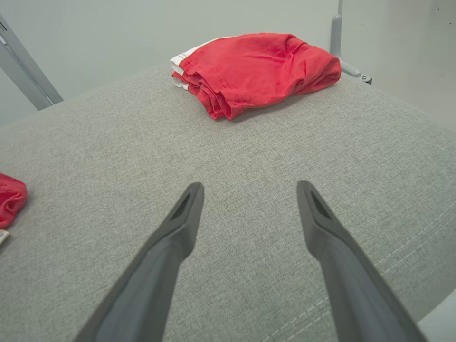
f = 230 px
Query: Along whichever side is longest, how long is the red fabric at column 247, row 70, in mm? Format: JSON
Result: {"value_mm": 166}
